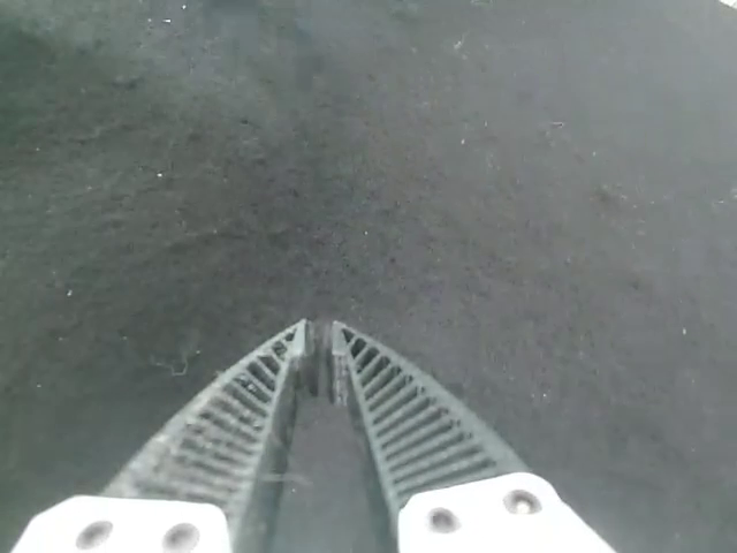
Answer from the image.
the point at (247,305) camera depth: 19.1 centimetres
farthest of the point at (692,468) and the point at (321,523): the point at (692,468)
the point at (123,437) depth (from camera): 16.5 centimetres
the point at (477,40) range from camera: 27.7 centimetres
farther target (the point at (28,406), the point at (510,116)): the point at (510,116)
the point at (123,437) → the point at (477,40) length: 24.8 centimetres
the point at (28,406) / the point at (321,523) distance: 9.9 centimetres
3D distance between the point at (247,305) and the point at (510,116): 15.9 centimetres
